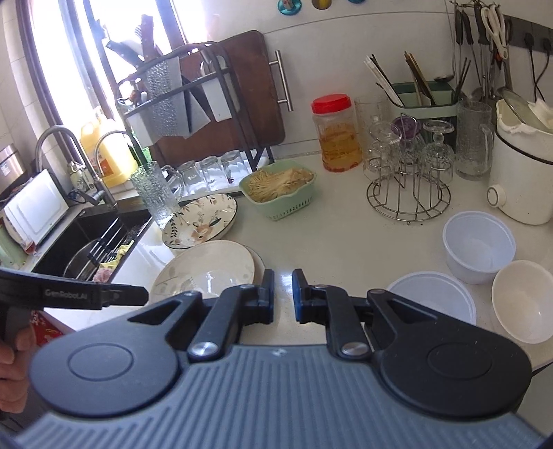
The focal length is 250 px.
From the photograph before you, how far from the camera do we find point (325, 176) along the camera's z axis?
578 millimetres

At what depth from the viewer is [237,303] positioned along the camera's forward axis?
0.08 metres

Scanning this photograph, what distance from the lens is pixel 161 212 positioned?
57.6 cm

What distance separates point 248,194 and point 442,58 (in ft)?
1.87

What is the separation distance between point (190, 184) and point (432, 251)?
0.62 meters

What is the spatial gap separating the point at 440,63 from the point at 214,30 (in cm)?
56.7

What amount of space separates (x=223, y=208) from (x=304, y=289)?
1.626 ft

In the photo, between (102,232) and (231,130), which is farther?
(102,232)

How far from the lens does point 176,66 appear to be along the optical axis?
0.42m

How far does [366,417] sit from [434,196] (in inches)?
19.05

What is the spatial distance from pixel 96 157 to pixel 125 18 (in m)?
0.52

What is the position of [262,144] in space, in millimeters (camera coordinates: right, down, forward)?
(-34, -192, 596)

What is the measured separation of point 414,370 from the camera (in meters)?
0.04

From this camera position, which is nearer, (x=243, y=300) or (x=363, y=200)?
(x=243, y=300)

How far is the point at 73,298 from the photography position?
131 millimetres

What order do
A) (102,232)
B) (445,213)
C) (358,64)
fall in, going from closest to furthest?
(445,213), (358,64), (102,232)

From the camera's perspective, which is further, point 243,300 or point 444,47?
point 444,47

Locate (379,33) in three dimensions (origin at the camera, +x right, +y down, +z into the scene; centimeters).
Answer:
(23.5, -43.3, 42.6)

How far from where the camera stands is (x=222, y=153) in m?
0.64

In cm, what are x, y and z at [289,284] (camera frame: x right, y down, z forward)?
(1.9, 8.9, 37.4)

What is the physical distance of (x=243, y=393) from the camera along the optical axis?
4.2 centimetres

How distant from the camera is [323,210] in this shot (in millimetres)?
487

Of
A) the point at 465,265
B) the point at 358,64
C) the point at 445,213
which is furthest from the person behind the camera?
the point at 358,64
